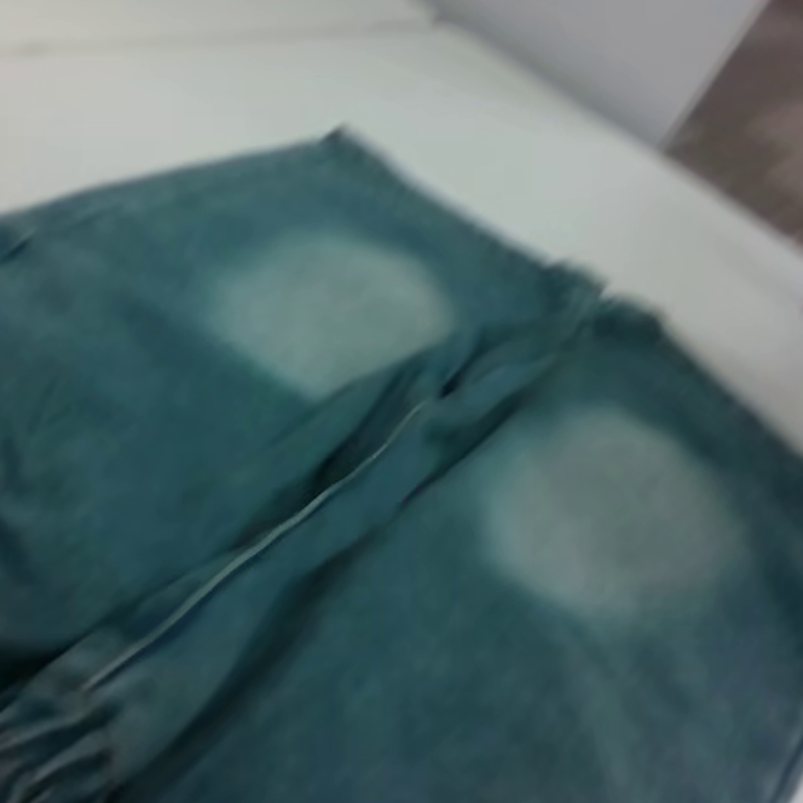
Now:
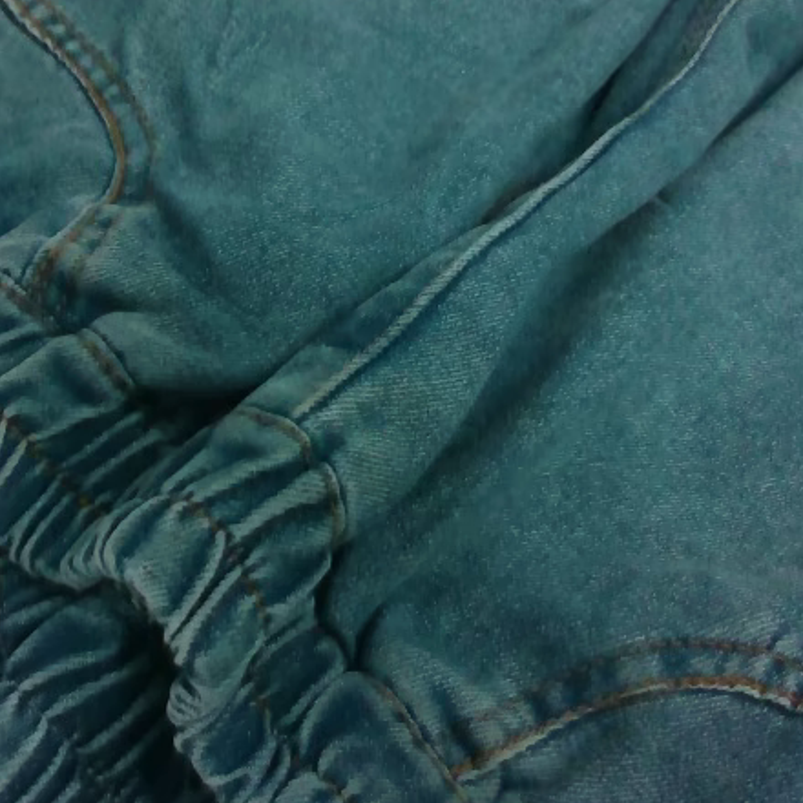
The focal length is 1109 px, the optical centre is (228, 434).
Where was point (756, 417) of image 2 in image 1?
[441, 701]
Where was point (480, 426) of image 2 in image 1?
[231, 695]
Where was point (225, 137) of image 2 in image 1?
[41, 476]
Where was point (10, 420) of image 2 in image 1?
out of view
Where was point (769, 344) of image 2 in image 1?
[449, 649]
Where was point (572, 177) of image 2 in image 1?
[299, 518]
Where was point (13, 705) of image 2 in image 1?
out of view
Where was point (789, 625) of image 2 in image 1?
out of view
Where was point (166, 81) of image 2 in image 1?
out of view
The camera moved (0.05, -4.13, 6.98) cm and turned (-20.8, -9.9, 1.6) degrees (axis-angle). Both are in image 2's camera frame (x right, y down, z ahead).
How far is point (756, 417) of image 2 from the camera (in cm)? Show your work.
Same point in image 1: (441, 701)
Lens distortion: small
With the camera's turn undone = (441, 701) rotated by (20.8, 9.9, -1.6) degrees = (646, 286)
Shift in y = 286 - 417 = -131 px
Pixels from centre = 286 - 434 = -148 px
Depth = (focal length * move down - pixels from centre * move ahead) / shift = (1109 * (-4.13) - (-148) * 6.98) / (-131) = (-4580.17 - (-1033.04)) / (-131) = -3547.13 / (-131) = 27.1 cm
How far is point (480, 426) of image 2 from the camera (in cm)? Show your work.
Same point in image 1: (231, 695)
Lens distortion: small
With the camera's turn undone = (231, 695) rotated by (20.8, 9.9, -1.6) degrees = (427, 284)
Shift in y = 284 - 426 = -142 px
Pixels from centre = 284 - 434 = -150 px
Depth = (focal length * move down - pixels from centre * move ahead) / shift = (1109 * (-4.13) - (-150) * 6.98) / (-142) = (-4580.17 - (-1047)) / (-142) = -3533.17 / (-142) = 24.9 cm
